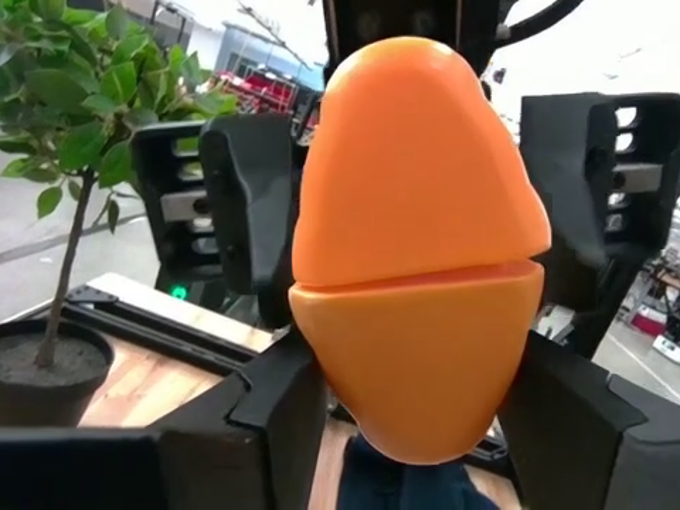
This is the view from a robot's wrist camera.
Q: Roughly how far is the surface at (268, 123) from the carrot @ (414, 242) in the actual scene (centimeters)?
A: 8.2
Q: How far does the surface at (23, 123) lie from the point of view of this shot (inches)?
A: 14.4
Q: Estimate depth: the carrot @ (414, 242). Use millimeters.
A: 73
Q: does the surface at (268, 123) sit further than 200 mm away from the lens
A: No.
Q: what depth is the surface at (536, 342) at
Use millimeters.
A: 85
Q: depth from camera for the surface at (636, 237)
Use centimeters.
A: 15.9
